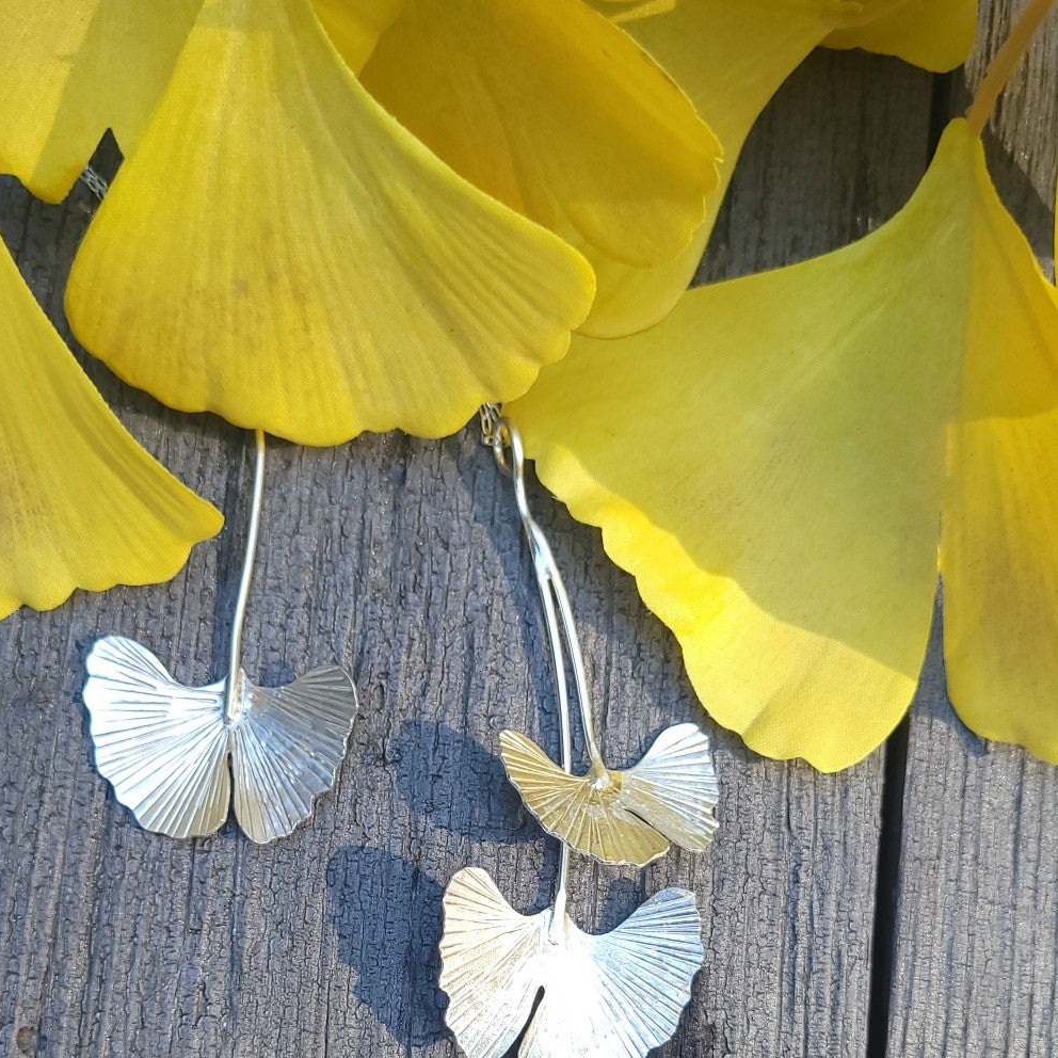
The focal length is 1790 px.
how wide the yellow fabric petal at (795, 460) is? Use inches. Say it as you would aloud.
two inches
